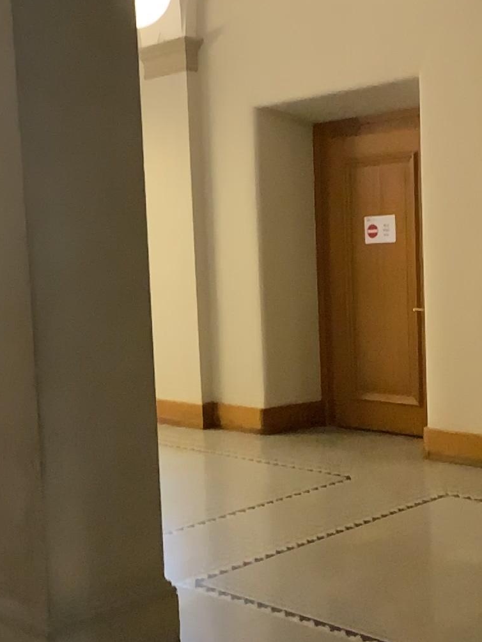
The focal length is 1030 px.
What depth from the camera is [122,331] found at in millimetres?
3733

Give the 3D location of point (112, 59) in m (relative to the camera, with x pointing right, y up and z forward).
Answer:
(-0.46, 0.94, 3.67)

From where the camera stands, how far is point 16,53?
3422 mm

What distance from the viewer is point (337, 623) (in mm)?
4241

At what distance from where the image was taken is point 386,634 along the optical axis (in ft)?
13.5

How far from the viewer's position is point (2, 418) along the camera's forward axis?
143 inches

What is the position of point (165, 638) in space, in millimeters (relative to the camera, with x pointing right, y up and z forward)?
(-288, -1213, 3900)

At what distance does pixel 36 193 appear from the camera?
353cm

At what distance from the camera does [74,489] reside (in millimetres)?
3638

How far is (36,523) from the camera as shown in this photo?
11.8 feet

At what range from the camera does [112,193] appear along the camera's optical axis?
3.68 meters
